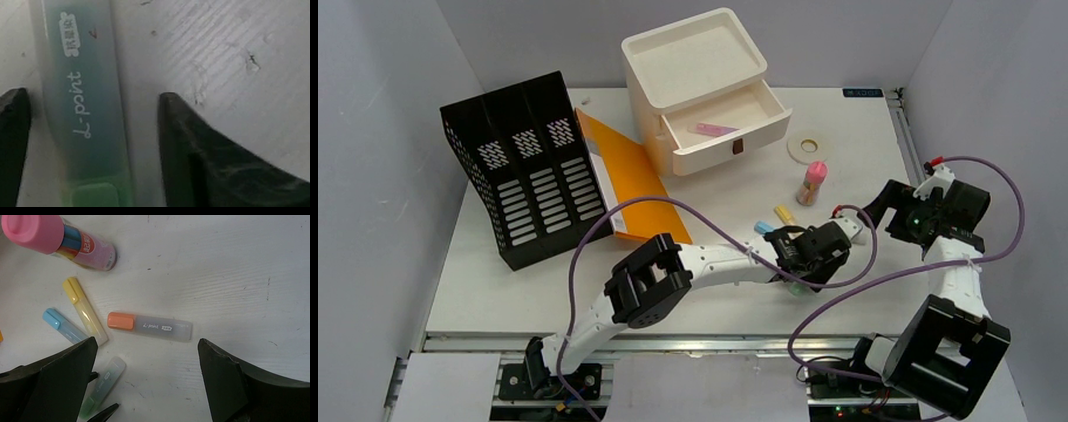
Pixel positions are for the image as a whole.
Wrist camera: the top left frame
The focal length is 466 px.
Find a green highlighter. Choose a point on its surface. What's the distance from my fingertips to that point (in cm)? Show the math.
Where the fingertips would meet: at (92, 101), depth ≈ 14.9 cm
Green highlighter: at (83, 140), depth ≈ 14.0 cm
Ahead = object depth - fingertip depth = 14.0 - 14.9 = -0.9 cm
Right of the fingertips ≈ -0.2 cm
Down from the fingertips ≈ 1.1 cm
Straight-line distance = sqrt(ahead^2 + right^2 + down^2) = sqrt((-0.9)^2 + (-0.2)^2 + 1.1^2) = 1.4 cm
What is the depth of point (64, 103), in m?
0.14
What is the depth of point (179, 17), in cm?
14.8
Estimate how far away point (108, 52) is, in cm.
14.1
